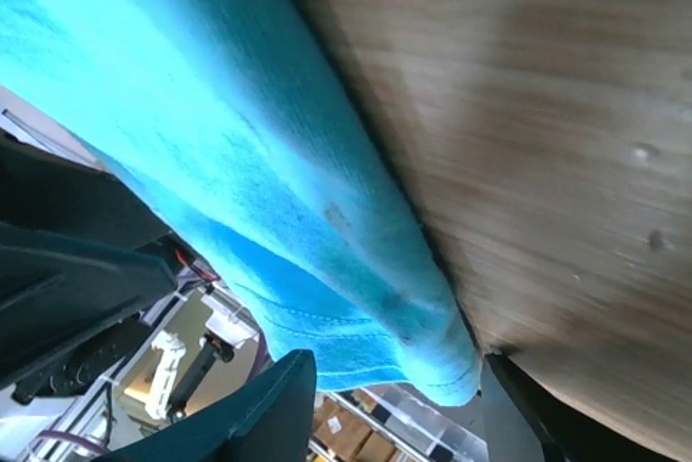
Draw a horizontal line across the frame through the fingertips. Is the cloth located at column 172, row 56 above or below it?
above
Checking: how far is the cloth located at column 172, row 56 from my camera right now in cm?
8.3
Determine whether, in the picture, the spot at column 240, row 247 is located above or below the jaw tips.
above
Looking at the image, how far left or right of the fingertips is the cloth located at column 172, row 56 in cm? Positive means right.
-3.2
